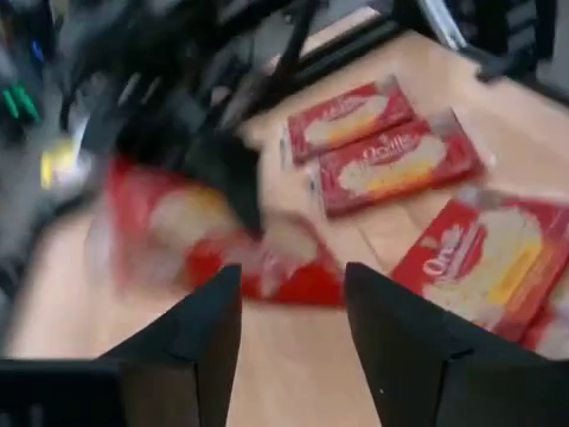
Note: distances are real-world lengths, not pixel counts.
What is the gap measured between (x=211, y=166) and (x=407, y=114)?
0.300 metres

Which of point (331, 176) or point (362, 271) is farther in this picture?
point (331, 176)

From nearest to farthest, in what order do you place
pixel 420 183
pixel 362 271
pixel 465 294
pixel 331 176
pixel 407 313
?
1. pixel 407 313
2. pixel 362 271
3. pixel 465 294
4. pixel 420 183
5. pixel 331 176

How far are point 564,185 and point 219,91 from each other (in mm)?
303

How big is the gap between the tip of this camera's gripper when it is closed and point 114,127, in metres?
0.187

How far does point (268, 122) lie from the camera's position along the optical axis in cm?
61.3

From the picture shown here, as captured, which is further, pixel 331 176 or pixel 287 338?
pixel 331 176

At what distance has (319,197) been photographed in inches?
17.57

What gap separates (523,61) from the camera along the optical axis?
1.544ft

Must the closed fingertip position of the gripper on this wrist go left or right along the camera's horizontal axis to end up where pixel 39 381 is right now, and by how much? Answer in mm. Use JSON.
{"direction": "left", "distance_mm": 26}

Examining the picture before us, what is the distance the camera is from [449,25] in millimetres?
543

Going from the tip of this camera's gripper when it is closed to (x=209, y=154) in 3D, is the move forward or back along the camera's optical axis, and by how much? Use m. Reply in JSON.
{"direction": "forward", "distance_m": 0.151}

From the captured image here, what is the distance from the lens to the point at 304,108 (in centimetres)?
59.8

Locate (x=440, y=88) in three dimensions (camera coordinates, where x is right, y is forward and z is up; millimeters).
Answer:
(197, 498, 159)

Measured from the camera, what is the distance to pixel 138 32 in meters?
0.244

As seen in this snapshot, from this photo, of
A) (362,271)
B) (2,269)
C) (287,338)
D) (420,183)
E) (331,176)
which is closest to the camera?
(362,271)

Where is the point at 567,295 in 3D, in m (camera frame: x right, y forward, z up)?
(0.202, 0.283, -0.059)

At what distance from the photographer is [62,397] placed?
0.034 m

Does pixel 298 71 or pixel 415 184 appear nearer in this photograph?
pixel 415 184

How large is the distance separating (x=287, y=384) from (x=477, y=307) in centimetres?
16.0

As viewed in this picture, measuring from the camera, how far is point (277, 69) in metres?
0.644

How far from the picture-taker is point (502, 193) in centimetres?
35.3

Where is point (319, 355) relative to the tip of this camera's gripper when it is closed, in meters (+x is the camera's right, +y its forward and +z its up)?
(0.025, 0.215, -0.100)

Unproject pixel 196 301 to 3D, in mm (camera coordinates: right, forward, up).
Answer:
(-18, 79, -18)

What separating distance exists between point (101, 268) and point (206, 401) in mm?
533

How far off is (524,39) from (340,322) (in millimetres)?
631

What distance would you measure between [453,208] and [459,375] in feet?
1.070
